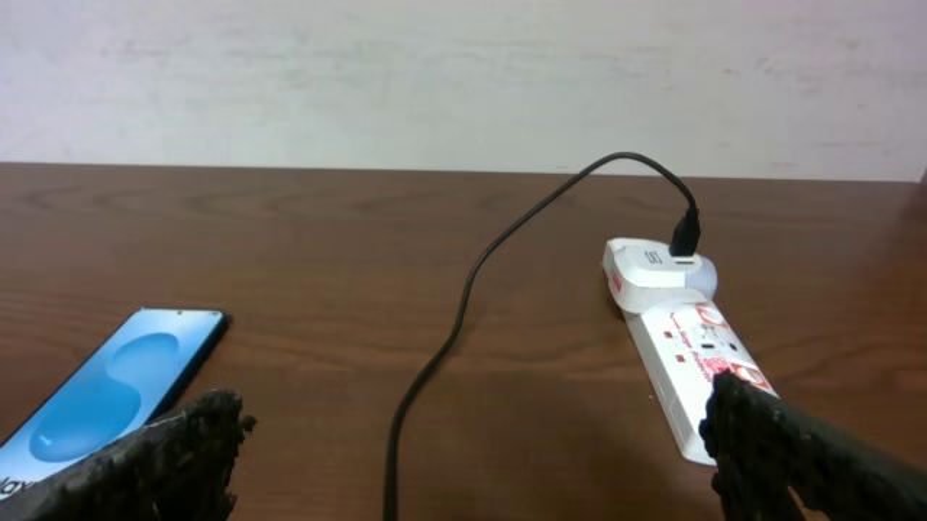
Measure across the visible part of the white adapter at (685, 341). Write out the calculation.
Physical size ≈ 6.4 cm
Opposite edges: (644, 360), (726, 323)
Apparent size = √((726 − 644)² + (360 − 323)²) = 90 px
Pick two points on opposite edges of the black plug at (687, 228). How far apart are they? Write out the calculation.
Physical size ≈ 3.8 cm
Opposite edges: (680, 257), (694, 206)
Apparent size = √((694 − 680)² + (257 − 206)²) = 53 px
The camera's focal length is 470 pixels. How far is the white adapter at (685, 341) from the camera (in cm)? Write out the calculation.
Distance from the camera = focal length × physical size ÷ apparent size = 470 × 6.4 ÷ 90 = 33.4 cm
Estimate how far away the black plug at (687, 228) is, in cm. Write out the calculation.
Distance from the camera = focal length × physical size ÷ apparent size = 470 × 3.8 ÷ 53 = 33.7 cm
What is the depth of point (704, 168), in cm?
59.2
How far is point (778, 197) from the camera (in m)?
0.551
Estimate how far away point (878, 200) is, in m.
0.545
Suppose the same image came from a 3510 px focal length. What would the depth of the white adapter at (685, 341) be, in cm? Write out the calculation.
Distance from the camera = focal length × physical size ÷ apparent size = 3510 × 6.4 ÷ 90 = 249.6 cm
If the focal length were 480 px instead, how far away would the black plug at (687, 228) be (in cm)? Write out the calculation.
Distance from the camera = focal length × physical size ÷ apparent size = 480 × 3.8 ÷ 53 = 34.4 cm
